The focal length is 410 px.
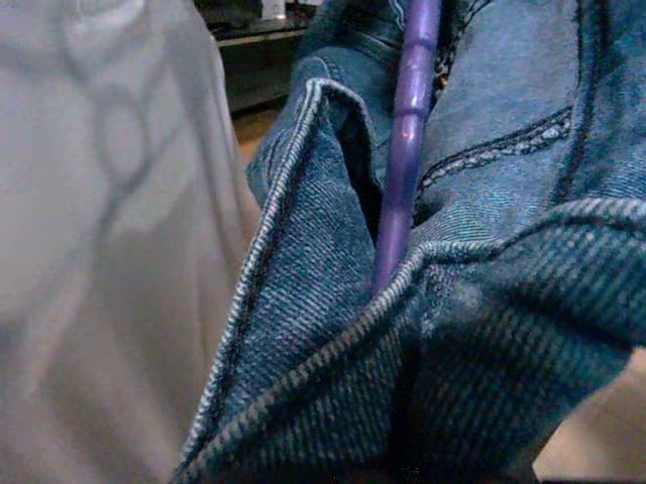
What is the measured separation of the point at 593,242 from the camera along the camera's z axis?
0.06 metres

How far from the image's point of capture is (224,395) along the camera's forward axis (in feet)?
0.21

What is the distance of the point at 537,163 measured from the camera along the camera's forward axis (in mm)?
89

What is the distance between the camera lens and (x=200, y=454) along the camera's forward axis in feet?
0.21

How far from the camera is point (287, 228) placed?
69 mm

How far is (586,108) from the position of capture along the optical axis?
9.2 centimetres

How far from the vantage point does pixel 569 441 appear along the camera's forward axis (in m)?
0.77

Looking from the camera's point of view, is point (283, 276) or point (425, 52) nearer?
point (283, 276)

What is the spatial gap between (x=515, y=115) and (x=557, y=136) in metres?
0.01

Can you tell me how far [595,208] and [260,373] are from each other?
5.9 cm

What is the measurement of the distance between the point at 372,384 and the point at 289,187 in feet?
0.12

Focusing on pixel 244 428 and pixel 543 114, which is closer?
pixel 244 428

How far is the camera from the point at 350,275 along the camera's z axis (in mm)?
72

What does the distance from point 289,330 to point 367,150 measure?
4.8 centimetres

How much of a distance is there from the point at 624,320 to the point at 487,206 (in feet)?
0.11

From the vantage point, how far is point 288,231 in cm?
6.9

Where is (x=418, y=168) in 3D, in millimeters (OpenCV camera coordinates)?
(22, -17, 98)

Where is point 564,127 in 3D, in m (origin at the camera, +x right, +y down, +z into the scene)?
(0.055, -0.026, 0.093)

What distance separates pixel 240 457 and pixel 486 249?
0.05m

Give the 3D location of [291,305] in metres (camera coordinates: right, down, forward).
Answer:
(-0.006, 0.010, 0.066)
